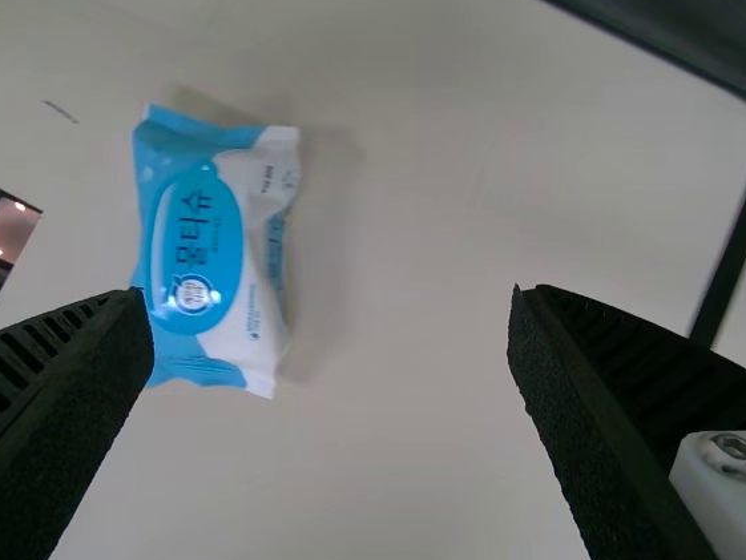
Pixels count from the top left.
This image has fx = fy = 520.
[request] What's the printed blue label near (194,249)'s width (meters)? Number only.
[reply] 0.045
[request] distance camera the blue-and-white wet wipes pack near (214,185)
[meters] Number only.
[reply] 0.251
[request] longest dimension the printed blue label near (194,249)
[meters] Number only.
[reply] 0.080
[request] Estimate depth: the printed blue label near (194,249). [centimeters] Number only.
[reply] 24.7
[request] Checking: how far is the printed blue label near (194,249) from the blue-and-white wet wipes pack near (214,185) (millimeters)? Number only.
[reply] 32
